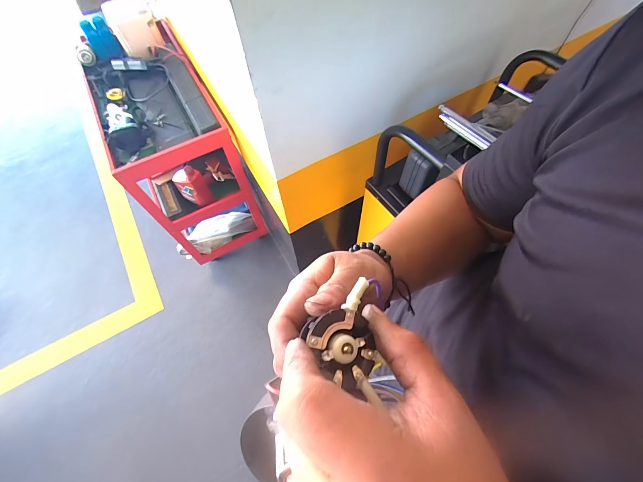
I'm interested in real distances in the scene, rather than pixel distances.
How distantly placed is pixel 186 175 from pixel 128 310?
2.616 feet

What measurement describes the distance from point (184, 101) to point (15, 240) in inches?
59.81

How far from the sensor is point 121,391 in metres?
1.259

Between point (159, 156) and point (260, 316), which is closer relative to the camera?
point (159, 156)

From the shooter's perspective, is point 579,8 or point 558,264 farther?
point 579,8

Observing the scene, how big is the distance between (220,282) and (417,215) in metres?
1.321

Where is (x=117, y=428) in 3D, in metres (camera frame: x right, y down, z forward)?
(-0.819, 0.751, 1.210)

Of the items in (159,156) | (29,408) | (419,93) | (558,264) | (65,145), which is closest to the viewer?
(558,264)

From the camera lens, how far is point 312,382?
114 millimetres

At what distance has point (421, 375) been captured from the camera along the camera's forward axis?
0.144 metres

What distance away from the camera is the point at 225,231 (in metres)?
1.348

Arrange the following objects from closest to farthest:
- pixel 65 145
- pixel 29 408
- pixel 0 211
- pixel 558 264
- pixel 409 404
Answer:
pixel 409 404, pixel 558 264, pixel 29 408, pixel 0 211, pixel 65 145

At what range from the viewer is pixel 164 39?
43.07 inches

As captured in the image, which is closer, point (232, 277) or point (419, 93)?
point (419, 93)

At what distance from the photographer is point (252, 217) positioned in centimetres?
134.2

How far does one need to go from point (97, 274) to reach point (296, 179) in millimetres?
1380

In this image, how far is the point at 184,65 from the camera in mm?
1003

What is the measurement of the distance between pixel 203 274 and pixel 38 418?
2.709 feet

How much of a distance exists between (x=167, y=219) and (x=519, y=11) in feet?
3.706

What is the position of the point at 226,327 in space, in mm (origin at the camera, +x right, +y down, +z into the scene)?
(-433, 394, 1382)

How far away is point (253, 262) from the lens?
5.067ft

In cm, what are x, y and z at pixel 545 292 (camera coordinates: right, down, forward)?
(14.6, 3.4, 19.9)

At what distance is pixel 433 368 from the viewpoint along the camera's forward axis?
14.6cm
